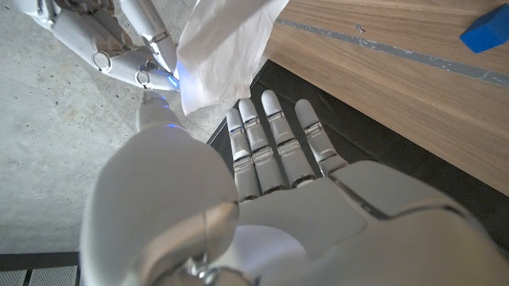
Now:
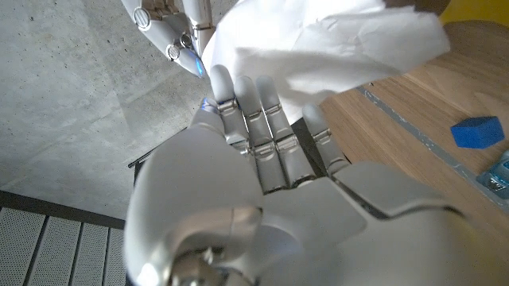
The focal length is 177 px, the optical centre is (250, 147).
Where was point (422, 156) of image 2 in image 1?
[443, 80]
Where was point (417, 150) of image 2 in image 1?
[435, 77]
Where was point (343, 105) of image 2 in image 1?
[343, 64]
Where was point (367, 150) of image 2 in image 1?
[384, 99]
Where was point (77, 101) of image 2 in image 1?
[109, 156]
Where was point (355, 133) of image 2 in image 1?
[366, 87]
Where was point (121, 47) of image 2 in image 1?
[128, 97]
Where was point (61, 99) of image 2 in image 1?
[97, 160]
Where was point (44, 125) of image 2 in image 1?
[91, 187]
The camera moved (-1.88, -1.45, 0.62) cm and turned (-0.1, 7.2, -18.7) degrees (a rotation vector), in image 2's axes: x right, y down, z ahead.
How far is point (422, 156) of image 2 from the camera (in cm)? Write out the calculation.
In image 1: (443, 80)
Lens distortion: small, but non-square pixels can throw off triangulation
Depth: about 30.5 cm
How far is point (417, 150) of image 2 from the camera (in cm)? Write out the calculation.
In image 1: (435, 77)
Lens distortion: small, but non-square pixels can throw off triangulation
Depth: about 31.0 cm
